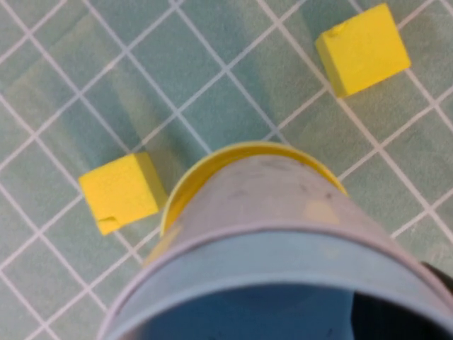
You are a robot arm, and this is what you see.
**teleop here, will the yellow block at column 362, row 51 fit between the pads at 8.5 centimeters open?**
Yes

